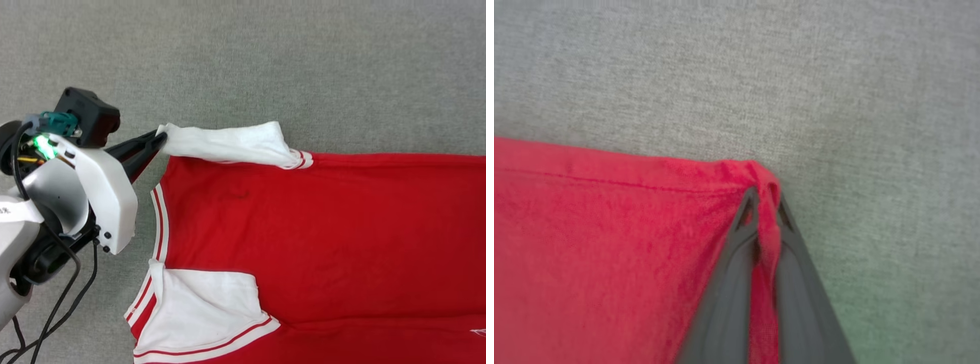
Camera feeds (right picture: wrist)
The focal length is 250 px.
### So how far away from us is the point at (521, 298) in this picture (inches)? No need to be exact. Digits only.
4

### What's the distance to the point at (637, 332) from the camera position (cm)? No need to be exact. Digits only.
9

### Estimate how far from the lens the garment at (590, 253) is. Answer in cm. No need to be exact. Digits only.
10

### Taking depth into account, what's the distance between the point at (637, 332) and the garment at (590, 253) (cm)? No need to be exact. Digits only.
3

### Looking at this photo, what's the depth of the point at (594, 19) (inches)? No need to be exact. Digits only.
4

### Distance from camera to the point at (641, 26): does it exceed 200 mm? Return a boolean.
false

